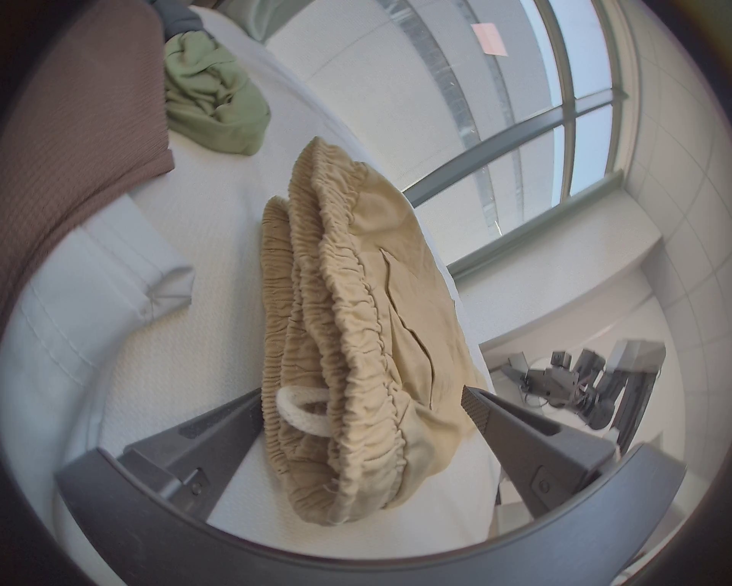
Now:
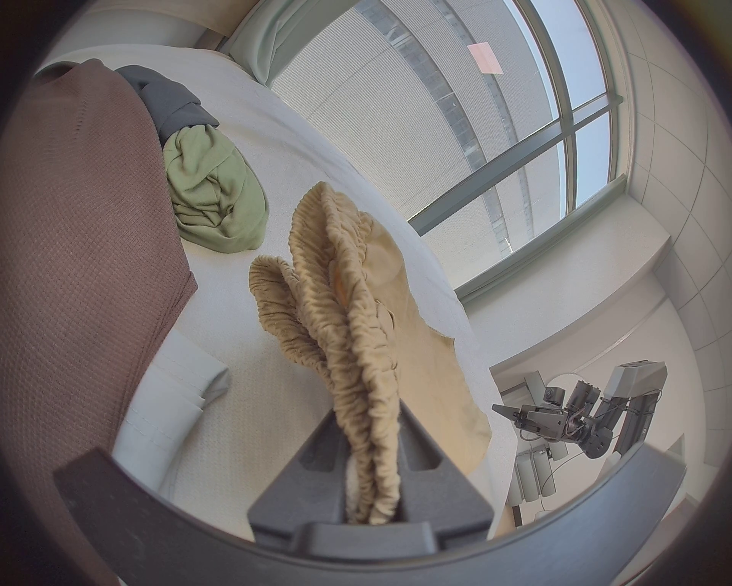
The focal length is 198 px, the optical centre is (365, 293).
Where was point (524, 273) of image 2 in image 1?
[511, 255]
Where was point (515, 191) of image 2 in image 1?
[508, 175]
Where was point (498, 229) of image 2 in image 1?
[488, 212]
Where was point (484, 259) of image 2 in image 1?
[473, 239]
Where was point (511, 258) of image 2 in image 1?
[499, 240]
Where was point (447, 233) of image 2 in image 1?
[437, 210]
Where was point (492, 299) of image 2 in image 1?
[478, 280]
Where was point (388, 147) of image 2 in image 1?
[383, 117]
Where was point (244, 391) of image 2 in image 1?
[220, 310]
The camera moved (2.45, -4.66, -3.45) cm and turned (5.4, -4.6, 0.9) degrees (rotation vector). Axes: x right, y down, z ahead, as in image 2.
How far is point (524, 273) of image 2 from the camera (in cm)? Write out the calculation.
Match in image 1: (511, 255)
Lens distortion: too large to triangulate
Estimated depth ≈ 166.2 cm
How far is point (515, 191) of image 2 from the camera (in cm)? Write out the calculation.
Match in image 1: (508, 175)
Lens distortion: too large to triangulate
Estimated depth ≈ 125.9 cm
